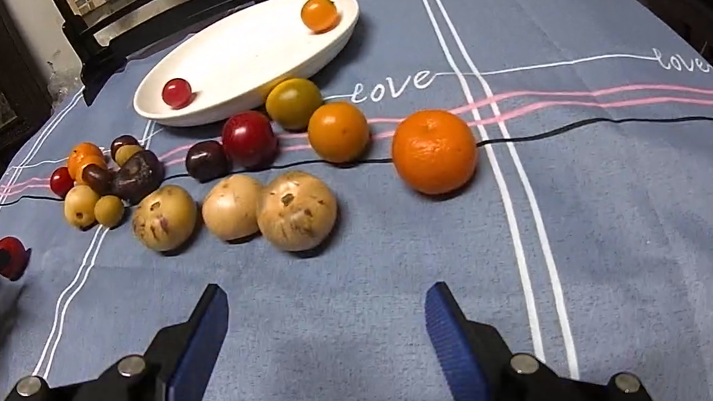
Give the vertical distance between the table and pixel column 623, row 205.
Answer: 0 mm.
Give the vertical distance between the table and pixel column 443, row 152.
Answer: 23 mm.
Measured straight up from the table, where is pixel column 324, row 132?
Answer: 20 mm.
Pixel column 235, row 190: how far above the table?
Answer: 21 mm.
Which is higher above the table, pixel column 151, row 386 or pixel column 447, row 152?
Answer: Pixel column 151, row 386.
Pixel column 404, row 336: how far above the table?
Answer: 0 mm.
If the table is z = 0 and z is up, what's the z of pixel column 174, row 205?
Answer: 20 mm.
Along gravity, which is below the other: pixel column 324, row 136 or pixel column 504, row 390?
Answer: Pixel column 324, row 136.
